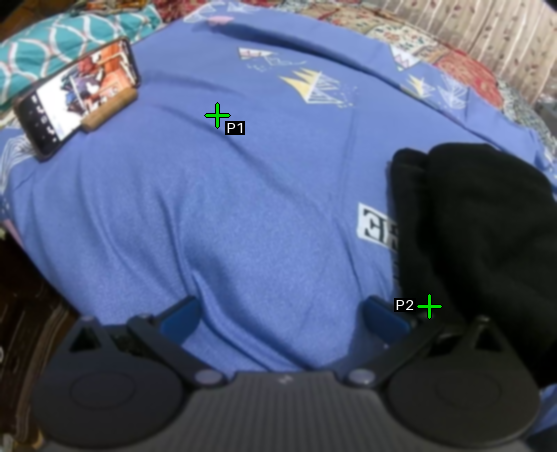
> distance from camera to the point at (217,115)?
8.2 inches.
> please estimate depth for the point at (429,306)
4.7 inches.
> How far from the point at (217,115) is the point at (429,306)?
8.7 inches.
